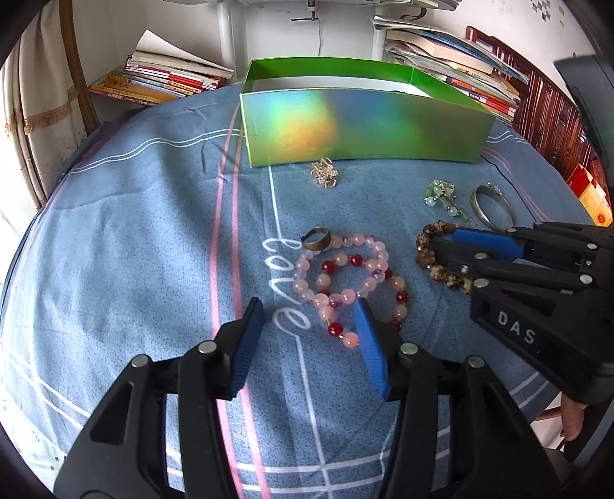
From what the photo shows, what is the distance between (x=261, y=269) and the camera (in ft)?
0.473

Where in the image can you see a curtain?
(23, 127)

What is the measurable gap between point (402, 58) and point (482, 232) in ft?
1.690

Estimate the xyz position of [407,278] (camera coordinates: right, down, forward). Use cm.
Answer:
(6.4, 2.2, 14.0)

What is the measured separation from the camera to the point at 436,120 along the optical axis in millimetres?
183

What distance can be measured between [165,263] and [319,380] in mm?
125

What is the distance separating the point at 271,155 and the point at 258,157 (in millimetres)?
12

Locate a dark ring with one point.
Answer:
[316,238]

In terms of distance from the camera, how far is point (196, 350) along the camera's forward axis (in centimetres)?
7.3

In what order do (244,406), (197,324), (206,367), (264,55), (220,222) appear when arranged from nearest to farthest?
(206,367)
(244,406)
(197,324)
(220,222)
(264,55)

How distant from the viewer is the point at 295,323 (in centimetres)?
12.4

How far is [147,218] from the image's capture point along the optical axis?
0.172m

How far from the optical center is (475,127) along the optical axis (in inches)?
7.38

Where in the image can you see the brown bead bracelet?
[432,253]

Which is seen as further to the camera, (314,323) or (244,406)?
(314,323)

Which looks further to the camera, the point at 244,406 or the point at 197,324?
the point at 197,324

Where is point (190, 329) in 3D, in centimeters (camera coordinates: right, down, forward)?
(-6.6, 4.9, 11.7)

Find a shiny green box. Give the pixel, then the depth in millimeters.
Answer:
(361, 127), 186 millimeters

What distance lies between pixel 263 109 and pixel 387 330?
172 millimetres

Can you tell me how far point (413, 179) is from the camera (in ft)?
0.665

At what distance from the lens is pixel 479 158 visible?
242 mm
